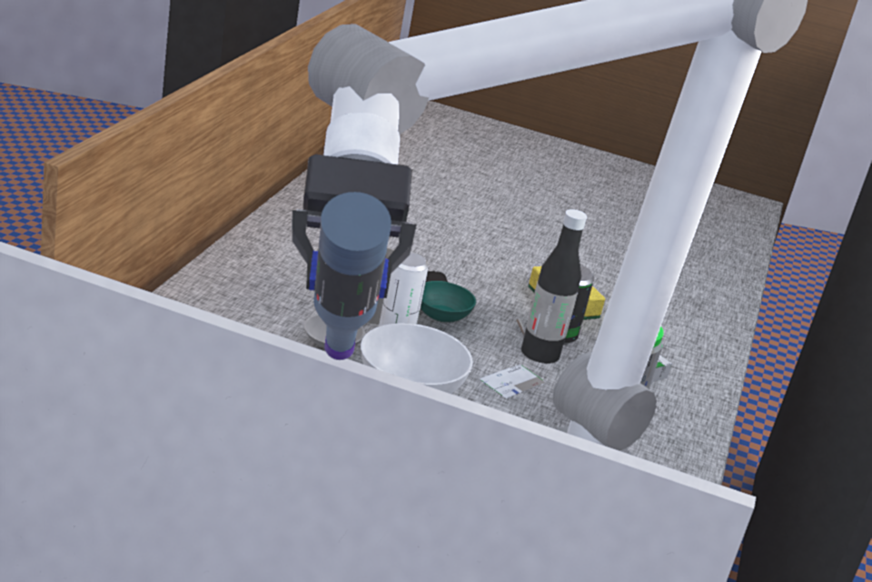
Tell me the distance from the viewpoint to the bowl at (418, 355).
Around 1.77 m.

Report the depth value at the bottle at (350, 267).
Around 1.09 m.

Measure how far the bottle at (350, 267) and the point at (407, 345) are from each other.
Around 0.69 m.

